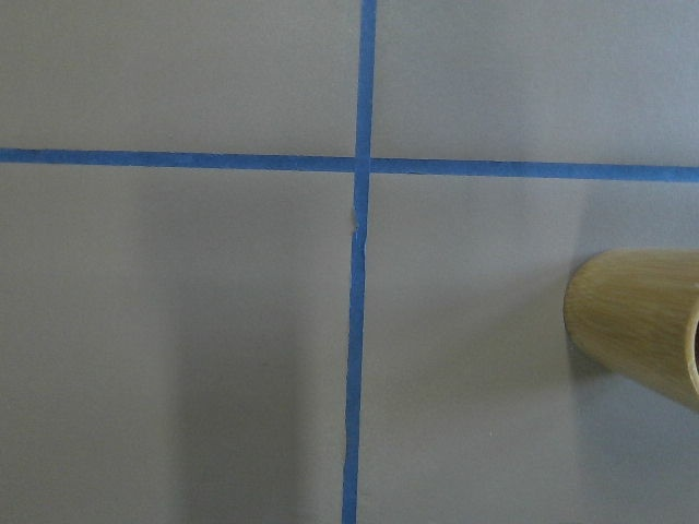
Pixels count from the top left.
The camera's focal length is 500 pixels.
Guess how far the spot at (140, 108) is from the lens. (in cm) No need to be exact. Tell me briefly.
Roughly 34 cm.
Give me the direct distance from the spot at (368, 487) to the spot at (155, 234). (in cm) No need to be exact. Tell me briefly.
Close to 23 cm.
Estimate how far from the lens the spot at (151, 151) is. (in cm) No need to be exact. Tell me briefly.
Roughly 34 cm from the viewpoint.
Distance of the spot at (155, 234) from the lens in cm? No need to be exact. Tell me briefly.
Roughly 35 cm.
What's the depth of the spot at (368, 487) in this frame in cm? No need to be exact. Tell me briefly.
Around 35 cm.
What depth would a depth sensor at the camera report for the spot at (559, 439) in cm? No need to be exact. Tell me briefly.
34 cm.
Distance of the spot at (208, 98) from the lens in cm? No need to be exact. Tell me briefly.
Approximately 34 cm.
